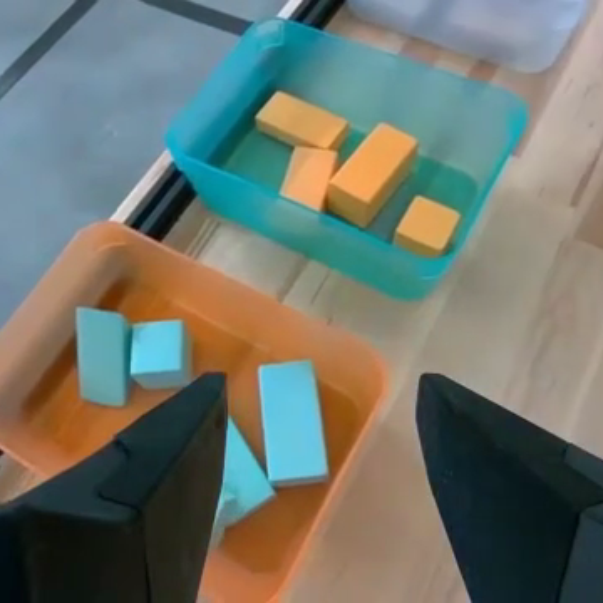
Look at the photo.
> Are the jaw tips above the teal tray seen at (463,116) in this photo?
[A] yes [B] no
B
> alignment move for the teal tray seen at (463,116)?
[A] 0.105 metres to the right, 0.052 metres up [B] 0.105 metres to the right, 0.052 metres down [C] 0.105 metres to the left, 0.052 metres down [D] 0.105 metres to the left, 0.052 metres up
A
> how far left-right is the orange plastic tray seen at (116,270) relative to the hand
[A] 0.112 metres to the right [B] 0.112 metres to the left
B
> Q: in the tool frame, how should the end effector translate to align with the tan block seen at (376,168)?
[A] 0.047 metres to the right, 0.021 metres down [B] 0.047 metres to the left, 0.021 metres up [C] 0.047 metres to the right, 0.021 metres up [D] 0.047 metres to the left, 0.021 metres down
C
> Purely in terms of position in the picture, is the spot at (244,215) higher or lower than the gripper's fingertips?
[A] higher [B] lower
A
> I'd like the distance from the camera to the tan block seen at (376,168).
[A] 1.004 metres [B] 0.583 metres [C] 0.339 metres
C
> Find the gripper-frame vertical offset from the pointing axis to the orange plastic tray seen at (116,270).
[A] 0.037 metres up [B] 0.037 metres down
B
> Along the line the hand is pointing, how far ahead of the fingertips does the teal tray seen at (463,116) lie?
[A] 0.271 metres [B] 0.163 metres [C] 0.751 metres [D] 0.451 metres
A
